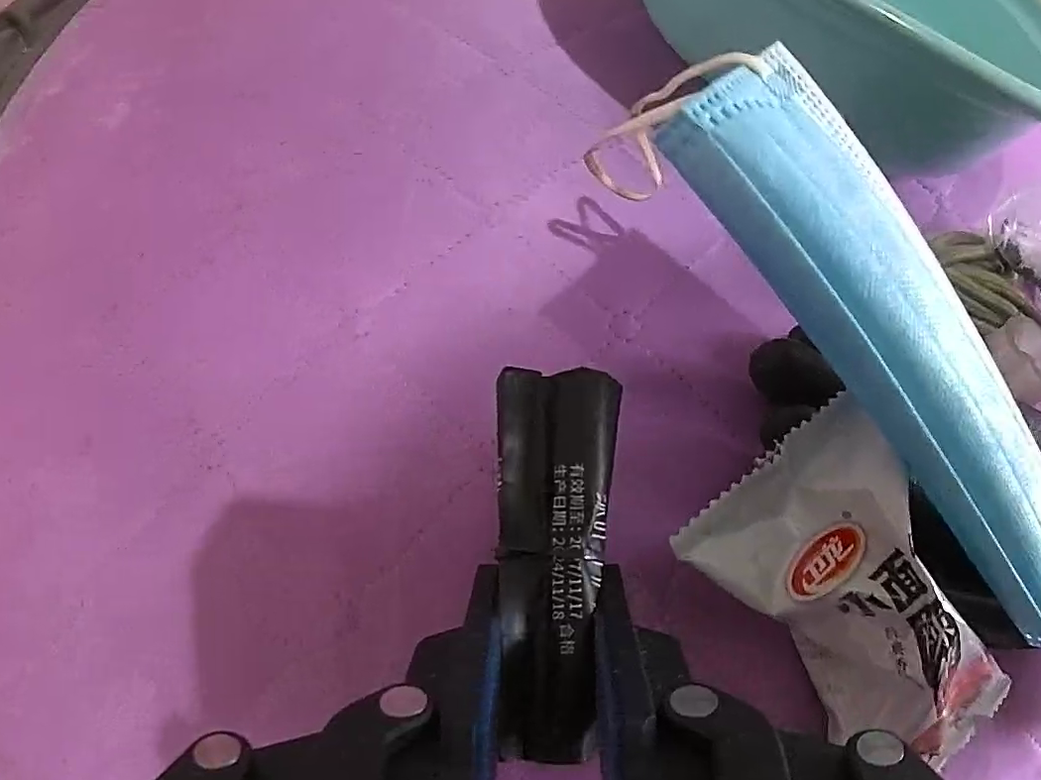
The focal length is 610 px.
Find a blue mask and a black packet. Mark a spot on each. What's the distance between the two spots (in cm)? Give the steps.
Blue mask: at (758, 142), depth ≈ 10.3 cm
Black packet: at (554, 424), depth ≈ 11.6 cm
Gap in the image plane ≈ 6.7 cm
Depth gap = 11.6 − 10.3 = 1.3 cm
Total distance = √(gap in the image plane² + depth gap²) = √(6.7² + 1.3²) = 6.8 cm
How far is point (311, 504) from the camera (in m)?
0.159
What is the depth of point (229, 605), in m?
0.147
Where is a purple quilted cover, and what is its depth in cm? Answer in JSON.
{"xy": [252, 245], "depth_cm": 18.4}
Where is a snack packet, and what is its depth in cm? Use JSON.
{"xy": [808, 540], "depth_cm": 13.2}
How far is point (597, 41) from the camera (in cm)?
24.1
